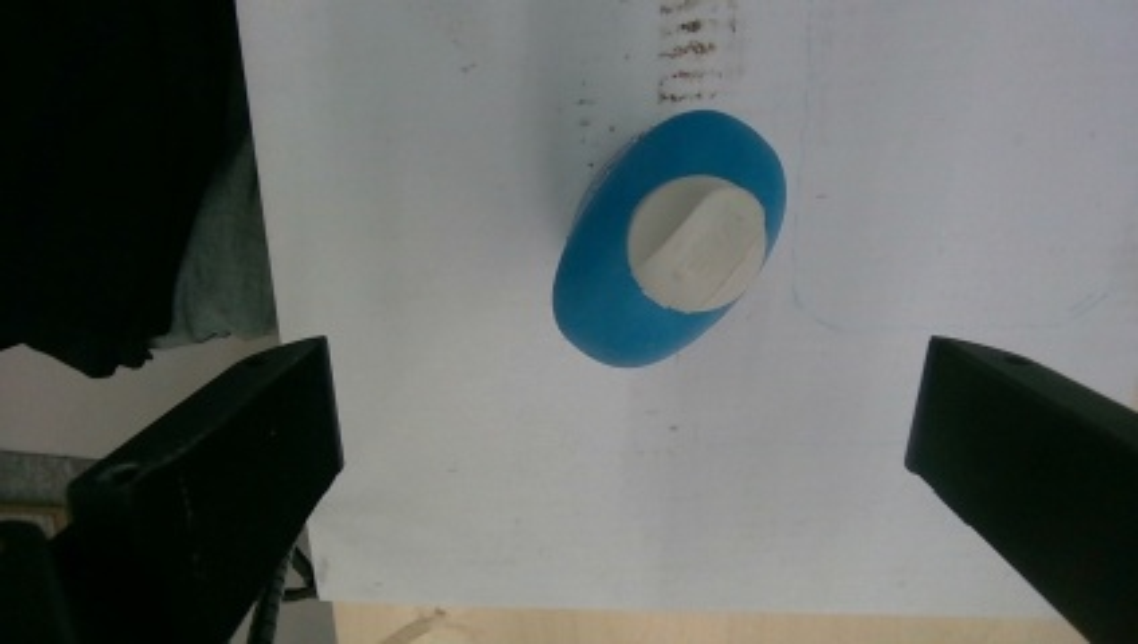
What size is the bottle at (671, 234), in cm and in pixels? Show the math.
Real size ≈ 8.2 cm
Edge pixels: (577, 348), (756, 133)
Apparent size = √((756 − 577)² + (348 − 133)²) = 280 px
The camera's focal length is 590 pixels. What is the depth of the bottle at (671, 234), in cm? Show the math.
Depth = focal length × real size ÷ apparent size = 590 × 8.2 ÷ 280 = 17.3 cm
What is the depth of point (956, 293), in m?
0.326
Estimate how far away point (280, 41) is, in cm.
30.8
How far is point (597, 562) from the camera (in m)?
0.378
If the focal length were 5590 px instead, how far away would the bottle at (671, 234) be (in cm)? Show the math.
Depth = focal length × real size ÷ apparent size = 5590 × 8.2 ÷ 280 = 163.7 cm
